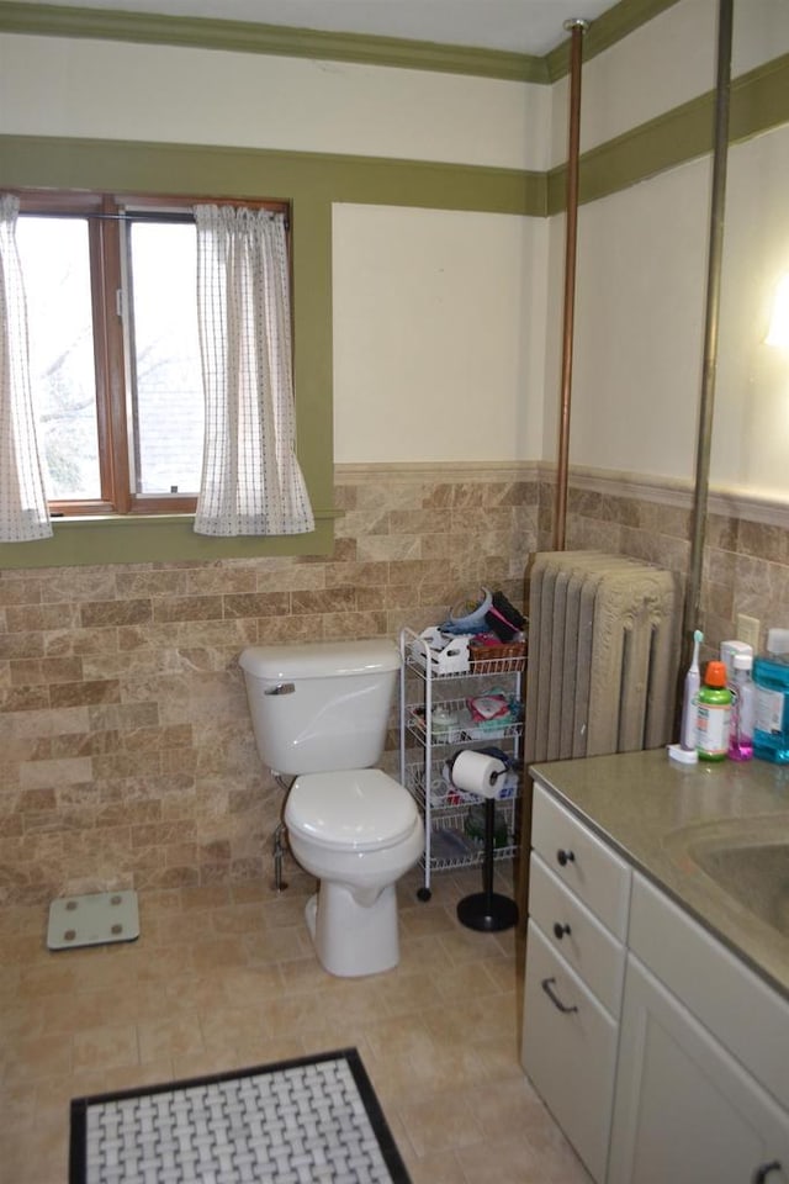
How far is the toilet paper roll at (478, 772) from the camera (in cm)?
269.5
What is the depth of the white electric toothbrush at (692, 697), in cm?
196.4
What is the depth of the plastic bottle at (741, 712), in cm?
195.9
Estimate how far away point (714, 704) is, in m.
1.93
